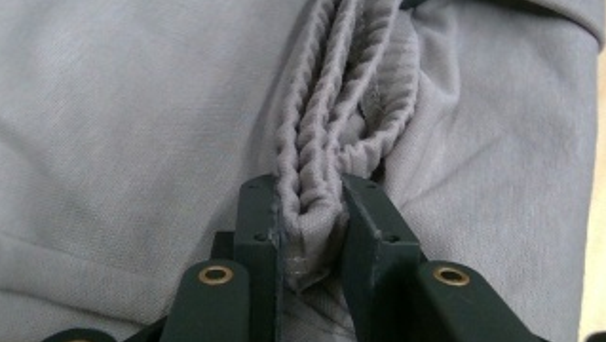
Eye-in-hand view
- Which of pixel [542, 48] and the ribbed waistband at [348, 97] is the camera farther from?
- That's pixel [542, 48].
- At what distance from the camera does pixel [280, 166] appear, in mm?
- Depth: 98 millimetres.
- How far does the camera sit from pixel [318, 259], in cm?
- That's 8.9 centimetres.
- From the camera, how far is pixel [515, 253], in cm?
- About 9.5 centimetres.
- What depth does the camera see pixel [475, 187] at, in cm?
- About 10.2 centimetres.
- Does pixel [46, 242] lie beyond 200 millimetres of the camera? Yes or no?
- no
